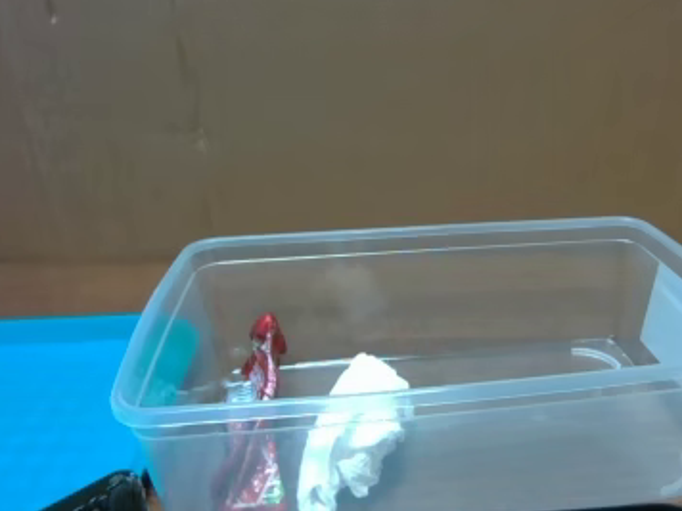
Prompt: I'm wondering how far pixel [571, 506] is from pixel [606, 85]. Report lengths in inches.
Response: 16.1 inches

Prompt: Please report the distance between the lens and pixel [591, 83]. Report lengths in inches.
Response: 22.1 inches

Prompt: Does the gap between the lens and pixel [234, 385] exceed 14 inches? Answer yes or no.
Response: Yes

Prompt: Is pixel [606, 85] less than 50 inches from the camera? Answer yes or no.
Response: Yes

Prompt: Depth-wise, pixel [357, 186] or pixel [384, 301]: which comes first?
Response: Pixel [384, 301]

Prompt: From the camera, how far is pixel [654, 98]? Report lengths in inches.
Response: 22.1 inches

Prompt: i need the depth for pixel [571, 506]
Report lengths in inches.
Response: 12.2 inches

